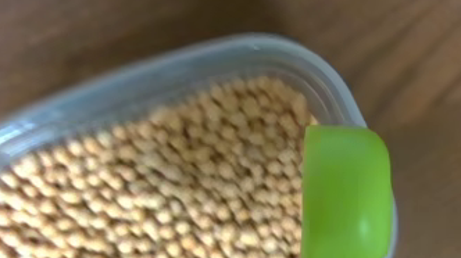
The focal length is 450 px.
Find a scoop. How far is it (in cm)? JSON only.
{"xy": [346, 174], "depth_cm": 10.3}
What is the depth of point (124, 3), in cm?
23.5
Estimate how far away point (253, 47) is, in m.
0.179
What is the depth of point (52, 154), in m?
0.171
